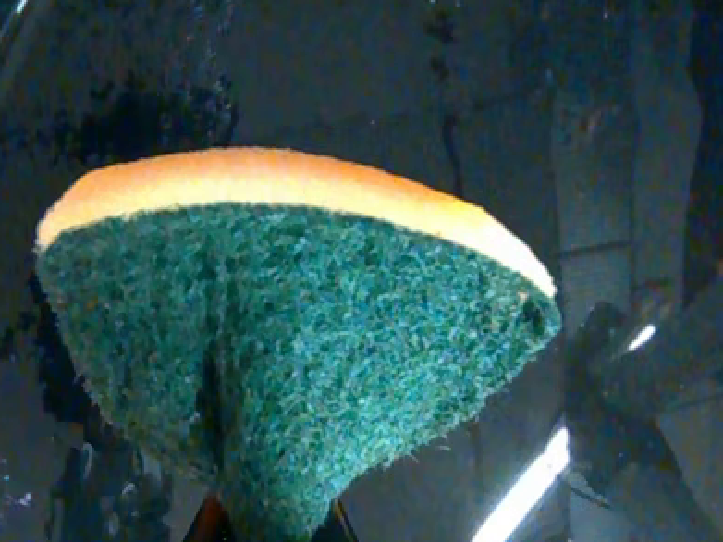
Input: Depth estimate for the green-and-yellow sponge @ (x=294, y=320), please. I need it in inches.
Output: 2.6 in.
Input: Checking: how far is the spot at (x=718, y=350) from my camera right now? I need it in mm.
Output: 173 mm.
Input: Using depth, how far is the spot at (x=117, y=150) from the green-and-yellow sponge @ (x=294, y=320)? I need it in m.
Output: 0.073 m.
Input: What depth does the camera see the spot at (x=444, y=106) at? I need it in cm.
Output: 13.6 cm.
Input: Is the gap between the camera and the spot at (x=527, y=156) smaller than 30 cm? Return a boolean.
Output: True
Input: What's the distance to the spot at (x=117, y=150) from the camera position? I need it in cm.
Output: 11.7 cm.
